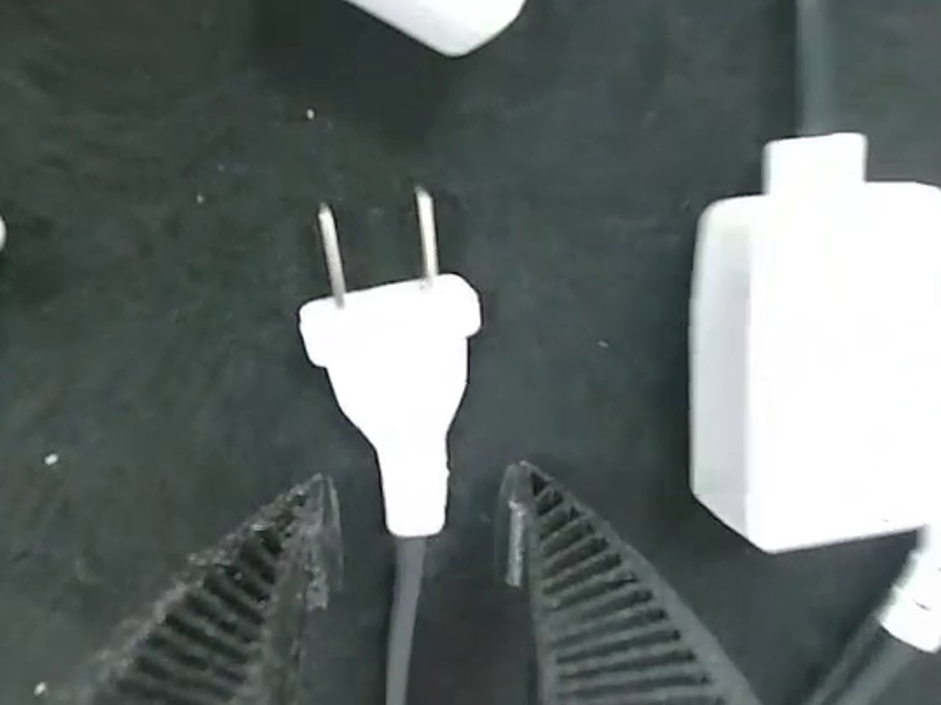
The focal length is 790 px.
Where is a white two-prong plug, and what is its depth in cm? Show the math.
Location: (388, 341)
Edge pixels: (334, 390), (479, 323)
Apparent size = sqrt((479 - 334)^2 + (390 - 323)^2) = 160 px
Actual size ≈ 2.3 cm
Distance from the camera = focal length * actual size / apparent size = 790 * 2.3 / 160 = 11.4 cm
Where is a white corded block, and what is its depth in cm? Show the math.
Location: (823, 309)
Edge pixels: (824, 136), (824, 543)
Apparent size = 543 - 136 = 407 px
Actual size ≈ 5.8 cm
Distance from the camera = focal length * actual size / apparent size = 790 * 5.8 / 407 = 11.3 cm
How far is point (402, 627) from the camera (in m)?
0.135
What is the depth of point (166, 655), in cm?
8.8
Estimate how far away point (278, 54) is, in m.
0.102
